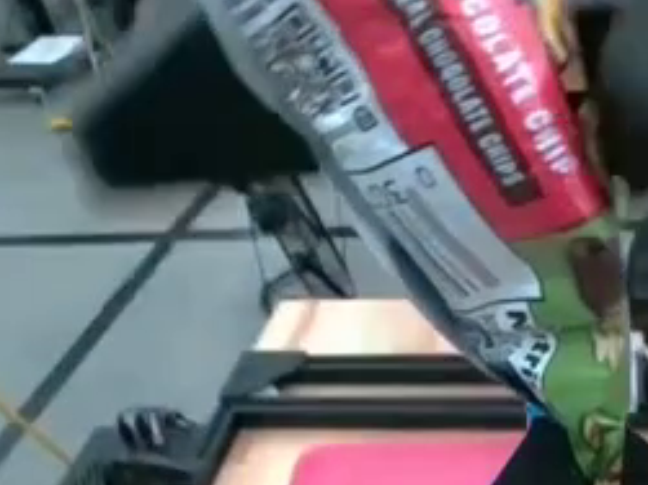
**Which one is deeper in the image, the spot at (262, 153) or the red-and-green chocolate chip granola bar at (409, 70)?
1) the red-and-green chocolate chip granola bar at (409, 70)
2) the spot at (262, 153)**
2

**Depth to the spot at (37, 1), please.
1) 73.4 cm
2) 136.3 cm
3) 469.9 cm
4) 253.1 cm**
3

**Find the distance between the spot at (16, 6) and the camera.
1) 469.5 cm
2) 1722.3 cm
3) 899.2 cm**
1

